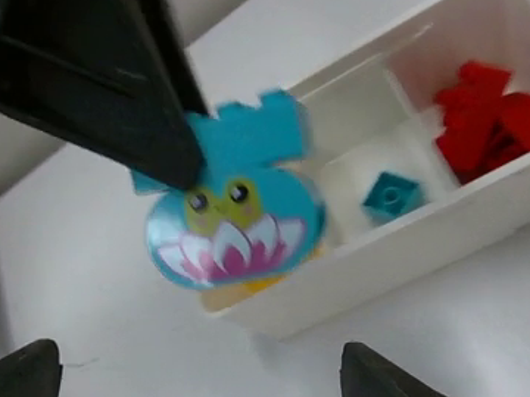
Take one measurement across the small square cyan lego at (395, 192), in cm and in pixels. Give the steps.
Real span ≈ 4.1 cm
Edge pixels: (364, 208), (417, 181)
Apparent span = √((417 − 364)² + (208 − 181)²) = 59 px
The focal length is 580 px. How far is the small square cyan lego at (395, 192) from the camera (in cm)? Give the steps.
Depth = focal length × real span / apparent span = 580 × 4.1 / 59 = 40.3 cm
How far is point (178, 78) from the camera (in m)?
0.228
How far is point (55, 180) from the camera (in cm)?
64.7
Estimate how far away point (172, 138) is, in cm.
19.6
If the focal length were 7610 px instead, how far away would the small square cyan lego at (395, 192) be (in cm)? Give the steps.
Depth = focal length × real span / apparent span = 7610 × 4.1 / 59 = 528.8 cm
